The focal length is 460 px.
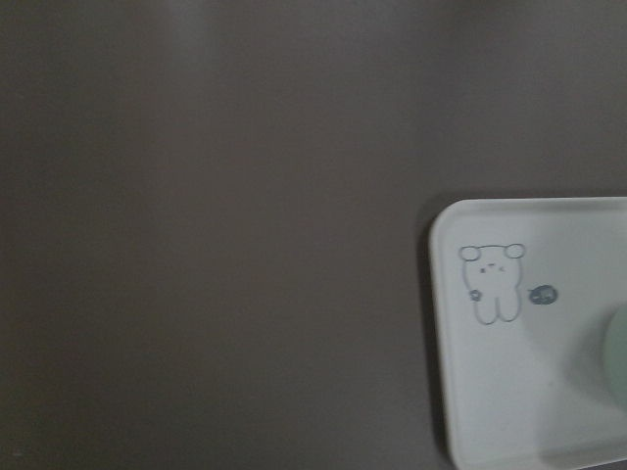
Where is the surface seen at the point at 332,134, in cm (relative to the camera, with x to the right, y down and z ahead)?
(1.4, -7.6, 33.4)

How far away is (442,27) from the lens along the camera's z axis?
359mm

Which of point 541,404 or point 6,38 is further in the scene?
point 541,404

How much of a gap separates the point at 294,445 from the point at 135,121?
0.25 m

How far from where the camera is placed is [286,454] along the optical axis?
0.32 metres

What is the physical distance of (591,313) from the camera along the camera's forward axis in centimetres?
38.4

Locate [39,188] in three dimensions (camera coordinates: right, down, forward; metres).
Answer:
(-0.171, -0.031, 0.283)

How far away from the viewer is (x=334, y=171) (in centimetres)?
33.3

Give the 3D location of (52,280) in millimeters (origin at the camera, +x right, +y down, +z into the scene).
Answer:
(-163, 27, 284)

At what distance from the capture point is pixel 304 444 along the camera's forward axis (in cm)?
32.1

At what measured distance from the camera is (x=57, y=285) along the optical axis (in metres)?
0.28

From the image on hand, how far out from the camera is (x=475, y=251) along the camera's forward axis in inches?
14.09

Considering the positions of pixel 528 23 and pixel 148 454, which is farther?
pixel 528 23

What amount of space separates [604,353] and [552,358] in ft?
0.17

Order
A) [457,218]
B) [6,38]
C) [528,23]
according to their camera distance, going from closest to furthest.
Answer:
1. [6,38]
2. [457,218]
3. [528,23]

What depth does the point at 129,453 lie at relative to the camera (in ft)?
0.96

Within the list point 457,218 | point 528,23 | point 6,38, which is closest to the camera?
point 6,38

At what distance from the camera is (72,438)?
285 millimetres

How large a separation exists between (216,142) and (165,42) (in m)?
0.07

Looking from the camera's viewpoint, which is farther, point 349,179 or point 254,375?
point 349,179

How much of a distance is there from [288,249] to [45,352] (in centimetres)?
16.7

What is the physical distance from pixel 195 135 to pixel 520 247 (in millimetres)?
266

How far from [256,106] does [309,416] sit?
0.729ft
